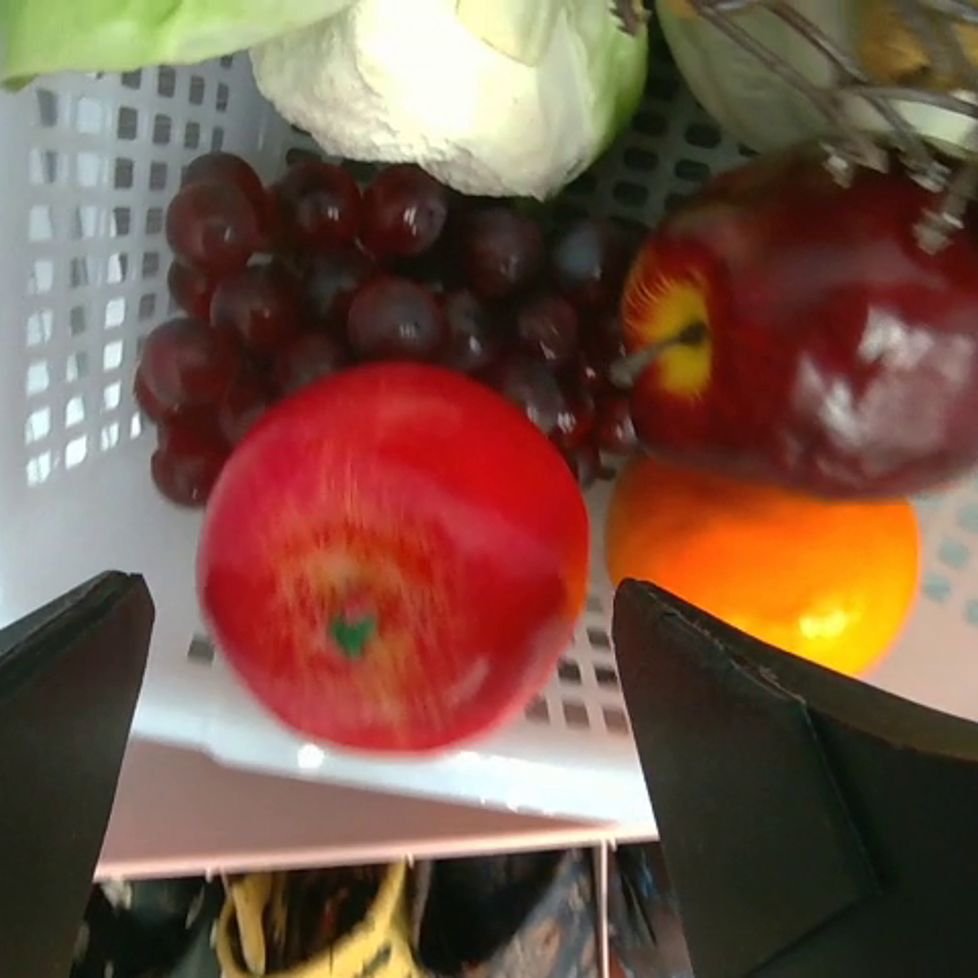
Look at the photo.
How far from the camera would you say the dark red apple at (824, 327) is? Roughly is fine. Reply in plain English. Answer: The distance between the lens and the dark red apple at (824, 327) is 13 cm.
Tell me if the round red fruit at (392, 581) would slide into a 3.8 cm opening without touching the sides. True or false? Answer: false
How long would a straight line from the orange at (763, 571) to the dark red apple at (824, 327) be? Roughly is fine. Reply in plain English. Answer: A string stretched from the orange at (763, 571) to the dark red apple at (824, 327) would measure 7 cm.
